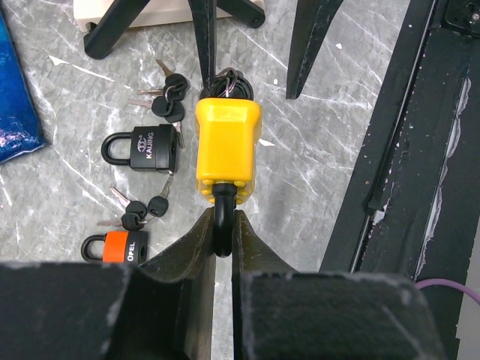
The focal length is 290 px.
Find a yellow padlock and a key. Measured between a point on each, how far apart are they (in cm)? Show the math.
Yellow padlock: at (229, 123), depth ≈ 11.8 cm
Key: at (159, 202), depth ≈ 34.6 cm
Difference in the image plane ≈ 10.2 cm
Depth difference = 34.6 - 11.8 = 22.8 cm
Distance = sqrt(difference in the image plane^2 + depth difference^2) = sqrt(10.2^2 + 22.8^2) = 25.0 cm
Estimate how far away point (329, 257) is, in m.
0.345
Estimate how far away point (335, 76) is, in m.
0.394
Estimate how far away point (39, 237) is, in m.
0.338
